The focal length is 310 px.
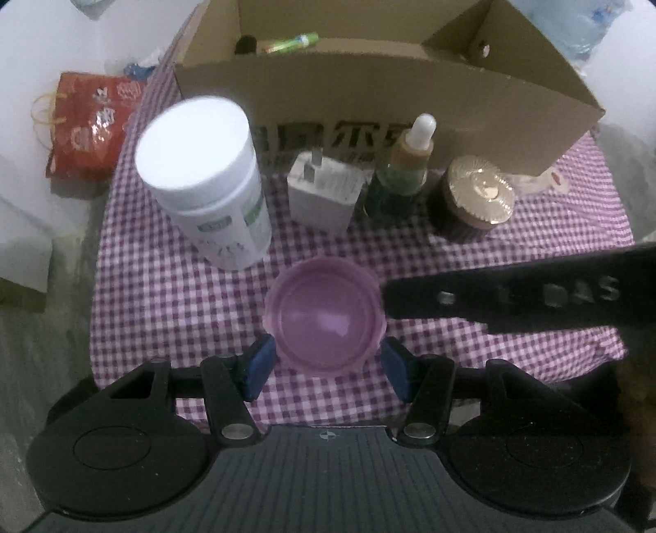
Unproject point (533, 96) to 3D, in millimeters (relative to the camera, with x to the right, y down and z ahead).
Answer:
(129, -113, 139)

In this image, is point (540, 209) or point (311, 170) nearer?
point (311, 170)

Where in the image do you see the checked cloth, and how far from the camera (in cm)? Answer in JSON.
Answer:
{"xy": [164, 295], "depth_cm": 18.0}

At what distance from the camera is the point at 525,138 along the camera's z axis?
182mm

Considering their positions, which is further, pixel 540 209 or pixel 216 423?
pixel 540 209

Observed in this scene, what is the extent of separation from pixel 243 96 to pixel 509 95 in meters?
0.16

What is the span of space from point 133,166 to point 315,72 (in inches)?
6.82

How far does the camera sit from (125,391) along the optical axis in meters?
0.07

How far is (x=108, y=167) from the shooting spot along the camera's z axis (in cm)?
49.8

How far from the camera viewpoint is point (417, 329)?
0.631 ft

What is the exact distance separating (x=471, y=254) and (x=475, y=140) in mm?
85

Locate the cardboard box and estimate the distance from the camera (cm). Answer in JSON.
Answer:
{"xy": [410, 86], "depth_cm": 14.0}

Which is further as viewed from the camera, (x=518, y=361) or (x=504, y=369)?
(x=518, y=361)

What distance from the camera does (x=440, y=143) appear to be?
0.19m

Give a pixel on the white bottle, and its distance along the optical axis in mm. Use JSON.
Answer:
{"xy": [205, 181], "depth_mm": 97}

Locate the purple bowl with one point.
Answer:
(324, 316)

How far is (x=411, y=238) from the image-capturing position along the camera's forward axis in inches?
8.32

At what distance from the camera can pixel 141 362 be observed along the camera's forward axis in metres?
0.17

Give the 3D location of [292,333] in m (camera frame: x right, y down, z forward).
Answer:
(-0.021, 0.033, 0.168)

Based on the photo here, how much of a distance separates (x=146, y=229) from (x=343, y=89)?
0.16 m

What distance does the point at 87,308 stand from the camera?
1.949 feet
